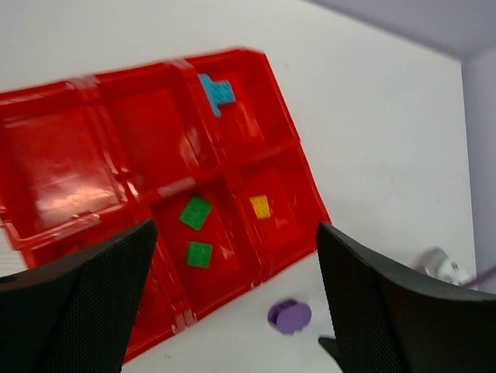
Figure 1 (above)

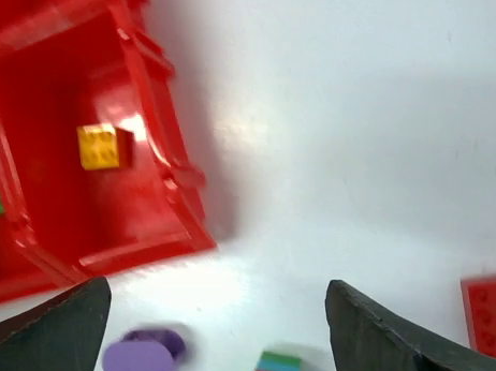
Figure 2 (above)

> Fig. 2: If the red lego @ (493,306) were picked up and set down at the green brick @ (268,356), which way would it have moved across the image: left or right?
left
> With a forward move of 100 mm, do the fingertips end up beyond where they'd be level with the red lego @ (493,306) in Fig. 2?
Yes.
